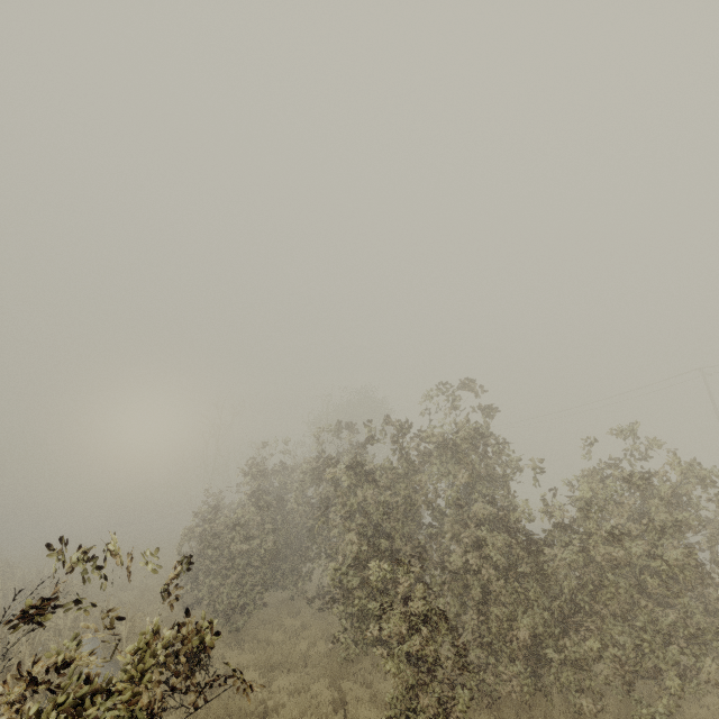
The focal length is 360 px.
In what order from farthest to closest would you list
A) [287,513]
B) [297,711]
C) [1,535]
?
1. [1,535]
2. [287,513]
3. [297,711]

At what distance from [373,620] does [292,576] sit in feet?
24.3

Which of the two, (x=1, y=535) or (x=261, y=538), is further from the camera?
(x=1, y=535)

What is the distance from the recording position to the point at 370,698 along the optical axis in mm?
8586

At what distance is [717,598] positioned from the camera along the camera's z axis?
7.42m

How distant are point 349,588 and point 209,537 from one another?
813 centimetres

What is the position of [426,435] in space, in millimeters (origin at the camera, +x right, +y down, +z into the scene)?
(1803, 2045, 9695)

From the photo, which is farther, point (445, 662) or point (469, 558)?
point (469, 558)

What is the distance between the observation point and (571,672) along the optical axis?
707 cm

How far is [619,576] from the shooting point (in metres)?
7.47

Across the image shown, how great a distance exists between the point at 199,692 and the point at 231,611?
11.0 metres

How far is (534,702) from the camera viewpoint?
7426 mm

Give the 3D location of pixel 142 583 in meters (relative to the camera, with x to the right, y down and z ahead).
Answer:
(-12.67, 13.06, 20.95)

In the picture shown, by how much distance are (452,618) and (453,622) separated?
3.5 inches

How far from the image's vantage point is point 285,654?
10414mm

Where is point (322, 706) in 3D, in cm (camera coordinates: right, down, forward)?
(-85, 803, 833)

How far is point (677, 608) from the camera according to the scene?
7.82 m

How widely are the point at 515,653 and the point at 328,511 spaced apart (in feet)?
26.9

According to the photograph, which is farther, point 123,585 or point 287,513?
point 123,585

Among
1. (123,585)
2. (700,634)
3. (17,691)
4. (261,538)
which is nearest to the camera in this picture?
(17,691)

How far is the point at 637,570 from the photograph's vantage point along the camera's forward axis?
312 inches

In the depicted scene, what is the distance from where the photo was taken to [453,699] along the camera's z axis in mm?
6180
